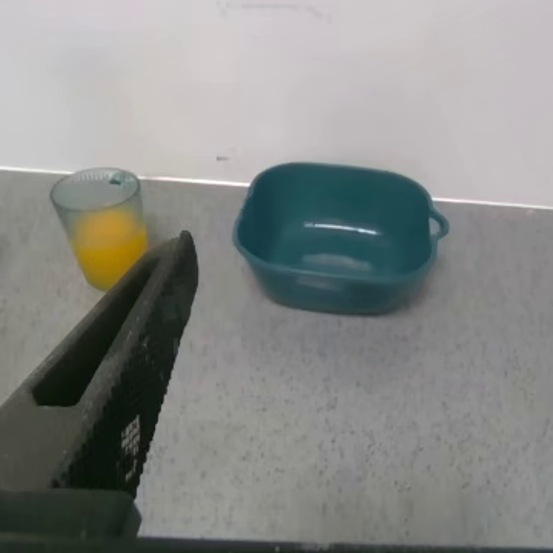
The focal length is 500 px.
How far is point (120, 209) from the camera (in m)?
0.488
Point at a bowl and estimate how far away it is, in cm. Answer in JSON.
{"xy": [334, 237], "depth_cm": 63.5}
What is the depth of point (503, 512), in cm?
38.7
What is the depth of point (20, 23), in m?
0.603
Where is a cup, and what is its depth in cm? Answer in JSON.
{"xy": [91, 189], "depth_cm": 52.8}
